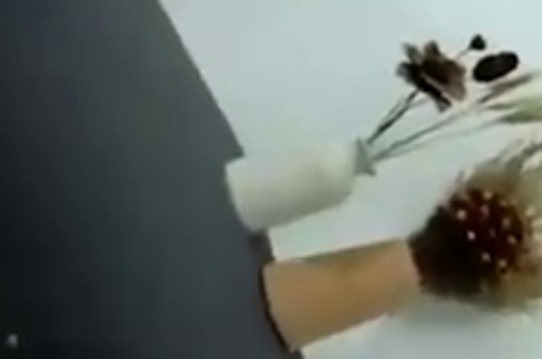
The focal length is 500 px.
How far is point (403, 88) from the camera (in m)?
0.655
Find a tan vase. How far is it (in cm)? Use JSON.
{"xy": [325, 294], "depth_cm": 43.6}
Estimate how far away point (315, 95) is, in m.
0.669
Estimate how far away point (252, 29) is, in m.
0.719
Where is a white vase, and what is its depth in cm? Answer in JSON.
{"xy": [278, 192], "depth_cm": 45.1}
